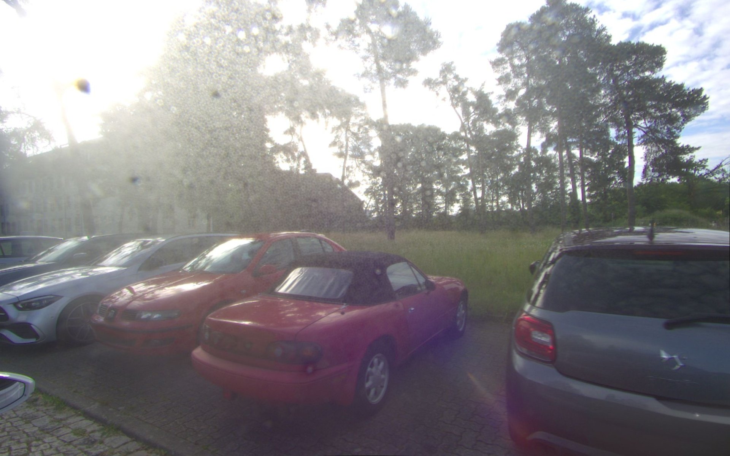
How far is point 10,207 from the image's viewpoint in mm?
76023

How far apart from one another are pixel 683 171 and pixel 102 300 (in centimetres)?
4619

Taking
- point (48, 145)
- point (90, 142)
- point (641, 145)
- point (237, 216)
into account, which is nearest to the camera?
point (48, 145)

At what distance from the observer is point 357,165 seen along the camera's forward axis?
190ft

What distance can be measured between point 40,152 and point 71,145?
8.56 feet

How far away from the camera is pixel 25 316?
480cm

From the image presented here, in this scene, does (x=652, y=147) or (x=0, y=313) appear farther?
(x=652, y=147)

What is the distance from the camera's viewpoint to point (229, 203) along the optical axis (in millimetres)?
29684

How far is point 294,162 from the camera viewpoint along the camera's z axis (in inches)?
597

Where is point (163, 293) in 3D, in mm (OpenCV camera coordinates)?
(-2335, 647, 4314)

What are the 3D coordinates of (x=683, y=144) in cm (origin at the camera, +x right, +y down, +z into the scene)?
(3004, -819, 3533)

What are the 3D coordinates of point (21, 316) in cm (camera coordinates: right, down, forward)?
(-441, 101, 478)

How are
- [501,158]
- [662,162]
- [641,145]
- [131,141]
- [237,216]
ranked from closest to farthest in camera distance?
[131,141] < [237,216] < [662,162] < [641,145] < [501,158]

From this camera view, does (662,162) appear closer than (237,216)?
No

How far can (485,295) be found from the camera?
6532 millimetres

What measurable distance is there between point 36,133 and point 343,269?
2919 cm

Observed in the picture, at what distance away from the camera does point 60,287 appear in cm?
506

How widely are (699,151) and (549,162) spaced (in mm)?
14635

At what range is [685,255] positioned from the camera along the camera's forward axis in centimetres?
210

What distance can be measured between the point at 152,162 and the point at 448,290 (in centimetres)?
1146

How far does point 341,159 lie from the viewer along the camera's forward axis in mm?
61139

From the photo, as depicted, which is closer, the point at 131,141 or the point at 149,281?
the point at 149,281

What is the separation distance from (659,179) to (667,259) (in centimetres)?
4563
